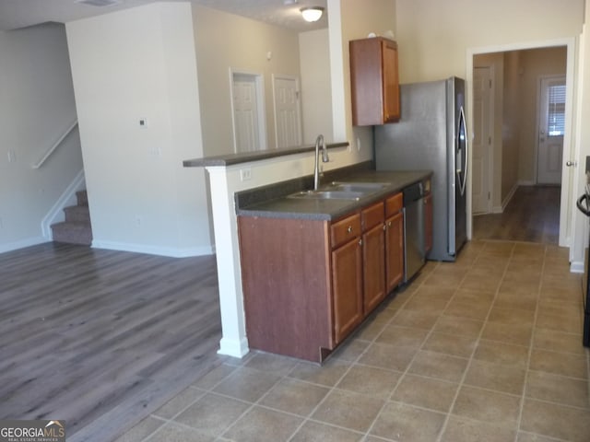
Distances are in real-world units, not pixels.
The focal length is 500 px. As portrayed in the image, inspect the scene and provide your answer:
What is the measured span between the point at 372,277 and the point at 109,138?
12.3 ft

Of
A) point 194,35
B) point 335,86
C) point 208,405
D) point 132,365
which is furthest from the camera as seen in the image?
point 194,35

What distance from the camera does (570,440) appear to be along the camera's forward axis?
2035 millimetres

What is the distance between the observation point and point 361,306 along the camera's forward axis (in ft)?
10.2

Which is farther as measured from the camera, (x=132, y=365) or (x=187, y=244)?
(x=187, y=244)

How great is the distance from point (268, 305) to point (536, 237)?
3.72 m

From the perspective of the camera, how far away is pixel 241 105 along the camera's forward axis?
5.85 m

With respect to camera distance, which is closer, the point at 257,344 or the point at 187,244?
the point at 257,344

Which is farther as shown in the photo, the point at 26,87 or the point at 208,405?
the point at 26,87

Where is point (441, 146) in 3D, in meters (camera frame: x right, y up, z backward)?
(1.33, 0.68, -4.54)

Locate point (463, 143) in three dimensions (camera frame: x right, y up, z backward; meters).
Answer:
(1.59, 0.74, -4.71)

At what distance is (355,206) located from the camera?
293cm

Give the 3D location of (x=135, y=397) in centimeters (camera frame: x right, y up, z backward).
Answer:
(-82, -91, -257)

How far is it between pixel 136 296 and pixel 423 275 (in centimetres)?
244

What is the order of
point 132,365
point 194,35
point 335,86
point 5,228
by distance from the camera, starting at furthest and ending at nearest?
point 5,228
point 194,35
point 335,86
point 132,365

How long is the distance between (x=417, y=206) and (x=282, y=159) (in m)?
1.41

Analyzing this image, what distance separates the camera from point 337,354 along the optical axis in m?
2.90

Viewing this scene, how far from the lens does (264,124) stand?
6.16m

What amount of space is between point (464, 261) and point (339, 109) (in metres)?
1.85

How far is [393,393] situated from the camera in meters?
2.46

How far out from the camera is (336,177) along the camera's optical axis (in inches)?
159

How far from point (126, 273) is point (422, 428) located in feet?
11.5

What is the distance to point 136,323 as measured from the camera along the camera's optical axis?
3.56m
